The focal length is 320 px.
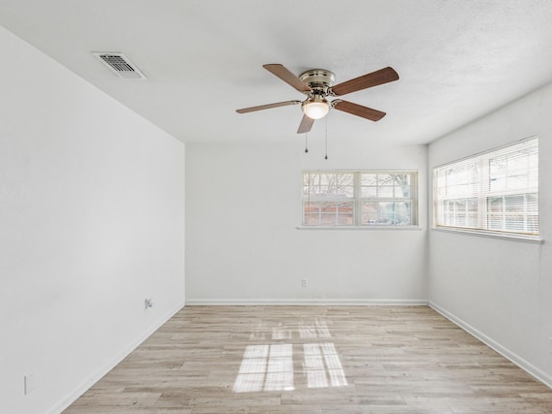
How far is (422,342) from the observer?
328 centimetres

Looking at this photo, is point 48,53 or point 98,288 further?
point 98,288

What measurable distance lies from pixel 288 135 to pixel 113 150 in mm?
2107

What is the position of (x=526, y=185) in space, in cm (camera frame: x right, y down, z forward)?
(225, -19, 276)

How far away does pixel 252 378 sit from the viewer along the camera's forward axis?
2.62 m

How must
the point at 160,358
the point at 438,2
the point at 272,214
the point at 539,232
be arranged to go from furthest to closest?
the point at 272,214, the point at 160,358, the point at 539,232, the point at 438,2

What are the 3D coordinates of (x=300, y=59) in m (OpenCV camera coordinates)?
(0.16, -0.95, 2.04)

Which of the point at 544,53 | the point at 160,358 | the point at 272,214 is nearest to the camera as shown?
the point at 544,53

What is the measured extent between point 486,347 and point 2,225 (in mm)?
4111

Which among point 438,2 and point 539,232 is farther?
point 539,232

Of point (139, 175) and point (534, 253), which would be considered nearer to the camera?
point (534, 253)

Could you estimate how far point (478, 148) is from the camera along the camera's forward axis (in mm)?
3353

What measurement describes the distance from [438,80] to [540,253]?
1651mm

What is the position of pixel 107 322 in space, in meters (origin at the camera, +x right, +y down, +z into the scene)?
(-1.47, 1.01, 2.80)

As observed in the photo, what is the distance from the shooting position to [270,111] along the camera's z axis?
3.16 m

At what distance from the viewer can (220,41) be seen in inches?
72.7

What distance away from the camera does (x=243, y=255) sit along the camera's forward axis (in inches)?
185

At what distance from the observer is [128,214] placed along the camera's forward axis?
315cm

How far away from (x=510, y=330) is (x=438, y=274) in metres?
1.42

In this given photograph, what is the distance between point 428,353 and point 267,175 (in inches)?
118

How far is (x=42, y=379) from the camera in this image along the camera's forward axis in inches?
80.9

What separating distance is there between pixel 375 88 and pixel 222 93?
1.27 metres

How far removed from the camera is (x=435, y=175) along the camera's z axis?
4.42 m
